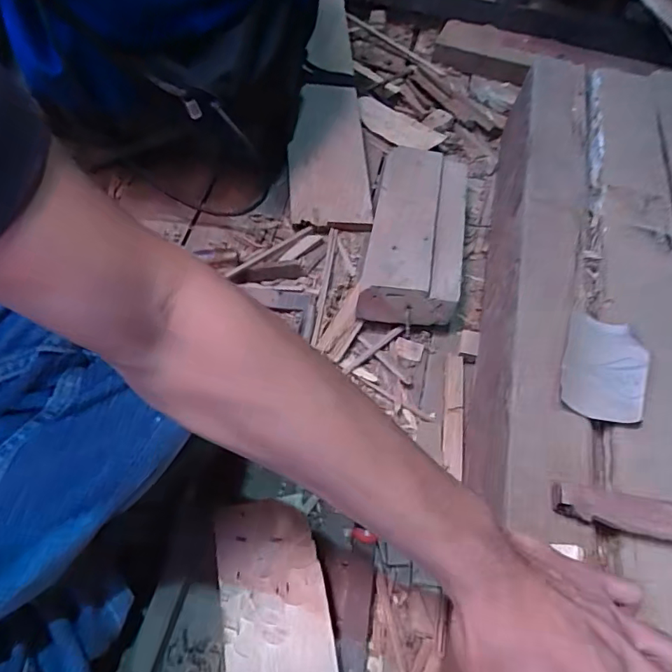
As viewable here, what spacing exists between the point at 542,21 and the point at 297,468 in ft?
2.824

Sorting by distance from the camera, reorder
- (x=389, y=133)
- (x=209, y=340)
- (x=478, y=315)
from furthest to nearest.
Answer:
(x=389, y=133), (x=478, y=315), (x=209, y=340)

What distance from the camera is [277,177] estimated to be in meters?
0.675

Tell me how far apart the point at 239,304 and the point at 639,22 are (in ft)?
2.941

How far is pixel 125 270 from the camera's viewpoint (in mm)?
199

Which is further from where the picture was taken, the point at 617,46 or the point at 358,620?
the point at 617,46

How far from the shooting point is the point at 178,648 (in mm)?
394

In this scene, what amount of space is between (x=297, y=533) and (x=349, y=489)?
0.201 metres

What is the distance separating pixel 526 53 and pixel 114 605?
890 mm

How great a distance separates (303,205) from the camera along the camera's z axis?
63.6cm

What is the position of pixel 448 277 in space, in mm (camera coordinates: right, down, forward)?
(120, -62, 516)

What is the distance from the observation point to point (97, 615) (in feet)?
1.161

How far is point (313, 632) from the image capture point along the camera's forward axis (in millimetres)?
378

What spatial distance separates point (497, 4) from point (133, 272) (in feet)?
2.591

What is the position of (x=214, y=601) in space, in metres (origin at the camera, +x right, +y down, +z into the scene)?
(-0.103, 0.225, 0.411)

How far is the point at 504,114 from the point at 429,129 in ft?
0.466

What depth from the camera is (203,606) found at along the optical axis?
40.9 centimetres

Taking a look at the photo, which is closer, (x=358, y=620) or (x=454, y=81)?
(x=358, y=620)

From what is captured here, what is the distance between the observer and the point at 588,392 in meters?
0.381

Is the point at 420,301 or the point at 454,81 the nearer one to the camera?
the point at 420,301

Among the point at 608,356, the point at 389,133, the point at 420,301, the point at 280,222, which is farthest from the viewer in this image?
the point at 389,133

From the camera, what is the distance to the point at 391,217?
0.551 meters

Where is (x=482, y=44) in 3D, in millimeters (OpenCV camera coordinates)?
(234, -467, 777)
